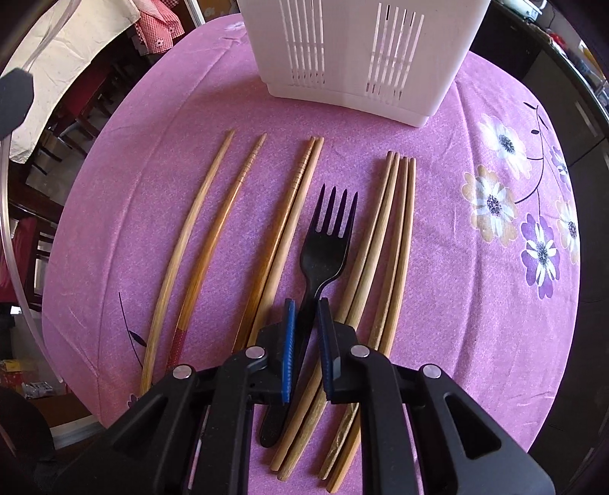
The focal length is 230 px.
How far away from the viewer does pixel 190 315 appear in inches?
5.24

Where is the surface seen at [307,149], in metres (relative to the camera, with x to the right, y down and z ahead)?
(0.003, -0.068, 0.147)

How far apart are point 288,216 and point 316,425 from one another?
0.13 metres

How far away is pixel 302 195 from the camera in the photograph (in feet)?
0.46

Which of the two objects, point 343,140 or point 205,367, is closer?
point 205,367

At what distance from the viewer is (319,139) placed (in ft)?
0.48

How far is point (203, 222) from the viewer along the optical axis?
14.7 cm

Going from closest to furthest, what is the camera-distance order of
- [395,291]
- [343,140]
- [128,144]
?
[395,291]
[343,140]
[128,144]

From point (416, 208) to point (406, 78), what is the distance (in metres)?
0.09

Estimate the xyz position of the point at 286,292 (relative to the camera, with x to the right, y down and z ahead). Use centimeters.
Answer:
(-0.9, 2.4, 13.3)

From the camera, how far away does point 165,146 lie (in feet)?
0.54

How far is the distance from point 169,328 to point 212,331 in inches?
1.36

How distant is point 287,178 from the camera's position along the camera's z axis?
14.8cm

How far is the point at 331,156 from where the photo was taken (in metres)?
0.15

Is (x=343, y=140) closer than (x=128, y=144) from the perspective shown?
Yes

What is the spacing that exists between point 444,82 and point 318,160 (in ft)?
0.34

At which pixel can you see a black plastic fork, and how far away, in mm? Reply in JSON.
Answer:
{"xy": [327, 244], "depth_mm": 135}

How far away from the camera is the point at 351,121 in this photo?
155 millimetres
